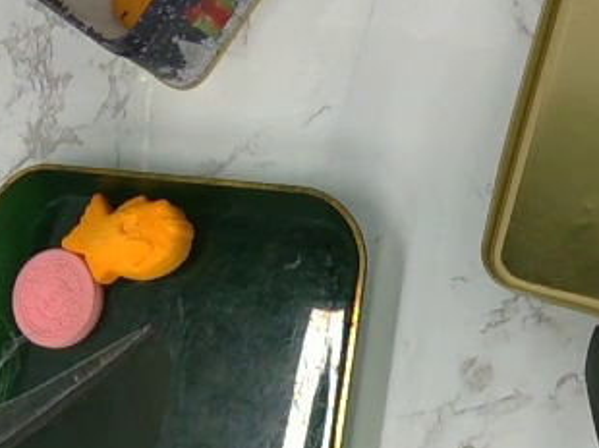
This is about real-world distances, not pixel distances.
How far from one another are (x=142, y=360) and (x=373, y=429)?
0.180 meters

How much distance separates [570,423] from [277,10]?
0.711 feet

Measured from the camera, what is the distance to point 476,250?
11.61 inches

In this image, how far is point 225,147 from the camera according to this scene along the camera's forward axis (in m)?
0.344

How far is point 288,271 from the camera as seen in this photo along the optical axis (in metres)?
0.319

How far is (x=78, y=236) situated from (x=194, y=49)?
9.8cm

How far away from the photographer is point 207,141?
348 millimetres

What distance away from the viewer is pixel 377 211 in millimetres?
313

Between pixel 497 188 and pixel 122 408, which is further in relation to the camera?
pixel 497 188

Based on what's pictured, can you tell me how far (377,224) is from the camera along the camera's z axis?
31.2 centimetres

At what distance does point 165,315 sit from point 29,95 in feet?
0.450

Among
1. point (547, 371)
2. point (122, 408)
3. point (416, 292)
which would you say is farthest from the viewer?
point (416, 292)

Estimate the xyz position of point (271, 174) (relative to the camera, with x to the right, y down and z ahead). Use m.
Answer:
(-0.011, -0.021, 0.334)

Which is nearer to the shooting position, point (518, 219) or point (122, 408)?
point (122, 408)

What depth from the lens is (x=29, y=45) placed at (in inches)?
15.54

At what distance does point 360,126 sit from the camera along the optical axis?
0.322m

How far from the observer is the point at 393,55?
32.1cm

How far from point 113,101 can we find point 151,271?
94mm

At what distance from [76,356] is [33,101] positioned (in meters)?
0.129

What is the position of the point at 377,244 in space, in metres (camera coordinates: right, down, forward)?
(0.033, 0.008, 0.311)

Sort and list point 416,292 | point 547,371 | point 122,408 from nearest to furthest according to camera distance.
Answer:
point 122,408 → point 547,371 → point 416,292

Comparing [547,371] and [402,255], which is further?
[402,255]

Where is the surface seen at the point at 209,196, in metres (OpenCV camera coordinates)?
(-0.037, -0.012, 0.326)
